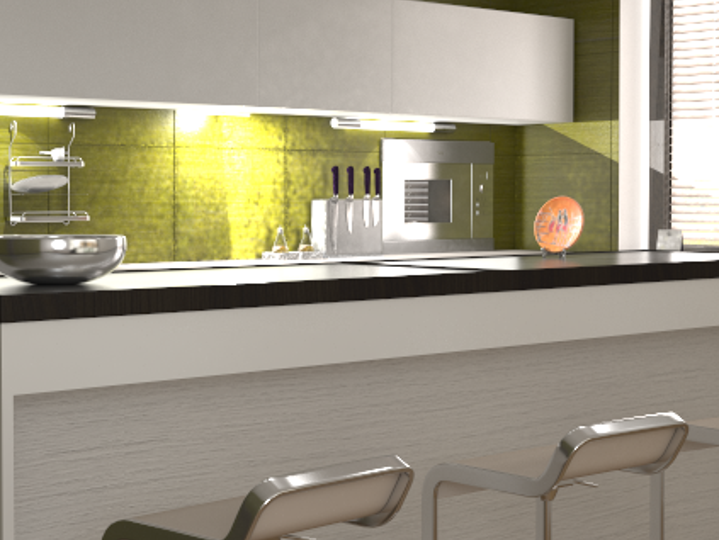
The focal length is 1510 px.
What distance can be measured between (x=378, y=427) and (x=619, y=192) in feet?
8.74

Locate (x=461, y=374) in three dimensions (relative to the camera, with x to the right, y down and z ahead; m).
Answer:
(0.27, 0.28, 4.07)

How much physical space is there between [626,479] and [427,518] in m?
1.38

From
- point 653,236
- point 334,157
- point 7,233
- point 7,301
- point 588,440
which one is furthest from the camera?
point 653,236

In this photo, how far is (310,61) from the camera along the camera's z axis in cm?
535

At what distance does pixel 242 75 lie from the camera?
16.9 feet

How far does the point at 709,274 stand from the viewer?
4477 mm

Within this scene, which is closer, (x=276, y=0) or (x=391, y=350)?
(x=391, y=350)

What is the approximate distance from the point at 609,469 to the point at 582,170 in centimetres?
322

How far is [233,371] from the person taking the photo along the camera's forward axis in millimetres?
3276

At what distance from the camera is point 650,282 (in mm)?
4289

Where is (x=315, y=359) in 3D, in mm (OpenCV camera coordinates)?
(-101, 203, 3438)

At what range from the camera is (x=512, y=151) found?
6602mm

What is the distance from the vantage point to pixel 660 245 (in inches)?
240

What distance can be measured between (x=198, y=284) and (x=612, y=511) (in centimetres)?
179

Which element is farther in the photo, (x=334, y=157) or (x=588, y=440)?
(x=334, y=157)

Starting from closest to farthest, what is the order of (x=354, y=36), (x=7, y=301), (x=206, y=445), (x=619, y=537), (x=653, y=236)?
(x=7, y=301) < (x=206, y=445) < (x=619, y=537) < (x=354, y=36) < (x=653, y=236)

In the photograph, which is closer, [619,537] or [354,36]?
[619,537]

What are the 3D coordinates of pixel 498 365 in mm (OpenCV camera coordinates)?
(383, 264, 4173)

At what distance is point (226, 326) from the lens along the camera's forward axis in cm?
326

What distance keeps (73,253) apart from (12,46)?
154cm

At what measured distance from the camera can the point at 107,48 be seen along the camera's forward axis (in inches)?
188

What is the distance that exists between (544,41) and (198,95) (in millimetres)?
1803
